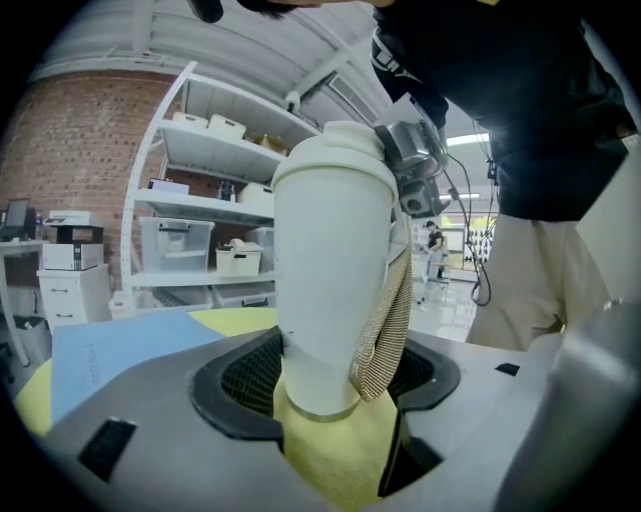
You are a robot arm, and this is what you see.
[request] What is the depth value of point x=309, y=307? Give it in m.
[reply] About 0.087 m from the camera.
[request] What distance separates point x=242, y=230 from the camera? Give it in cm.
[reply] 136.8 cm or so.
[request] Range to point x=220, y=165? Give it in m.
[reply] Roughly 1.025 m.
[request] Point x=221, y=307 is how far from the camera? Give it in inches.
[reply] 29.8 in.
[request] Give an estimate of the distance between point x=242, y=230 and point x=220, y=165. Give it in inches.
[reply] Estimated: 24.7 in.
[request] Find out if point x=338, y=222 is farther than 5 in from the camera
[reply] no
